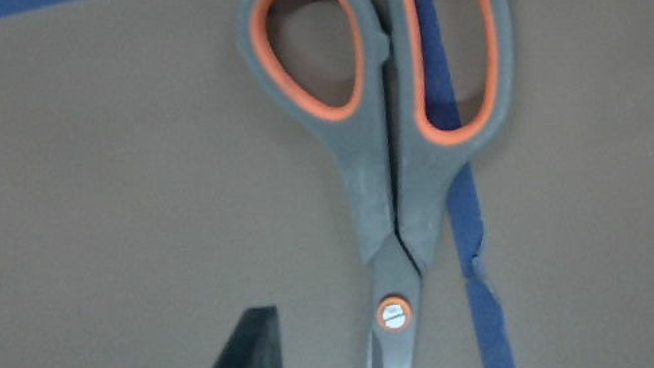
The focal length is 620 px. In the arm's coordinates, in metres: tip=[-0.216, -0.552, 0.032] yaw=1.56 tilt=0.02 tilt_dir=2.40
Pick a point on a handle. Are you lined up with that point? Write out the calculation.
Handle: pixel (435, 153)
Where the gripper would land: (456, 267)
Offset right in the image ≈ -0.006 m
Offset up in the image ≈ 0.039 m
Image right, in the arm's axes = (cos(yaw), sin(yaw)) = (cos(1.56), sin(1.56)) = (0.011, 1.000)
Image up, in the arm's axes = (-sin(yaw), cos(yaw)) = (-1.000, 0.011)
Move = offset right · image right + offset up · image up = -0.006 · (0.011, 1.000) + 0.039 · (-1.000, 0.011) = (-0.039, -0.006) m
New position = tip + move = (-0.216, -0.552) + (-0.039, -0.006) = (-0.255, -0.558) m
Length of the move = √((-0.039)² + (-0.006)²) = 0.039 m
Lined up (within 0.02 m)? 0.039 ≥ 0.02, so no
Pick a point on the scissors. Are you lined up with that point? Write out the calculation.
Scissors: pixel (396, 192)
Where the gripper would land: (456, 267)
Offset right in the image ≈ -0.018 m
Offset up in the image ≈ 0.026 m
Image right, in the arm's axes = (cos(yaw), sin(yaw)) = (cos(1.56), sin(1.56)) = (0.011, 1.000)
Image up, in the arm's axes = (-sin(yaw), cos(yaw)) = (-1.000, 0.011)
Move = offset right · image right + offset up · image up = -0.018 · (0.011, 1.000) + 0.026 · (-1.000, 0.011) = (-0.026, -0.018) m
New position = tip + move = (-0.216, -0.552) + (-0.026, -0.018) = (-0.242, -0.570) m
Length of the move = √((-0.026)² + (-0.018)²) = 0.032 m
Lined up (within 0.02 m)? 0.032 ≥ 0.02, so no
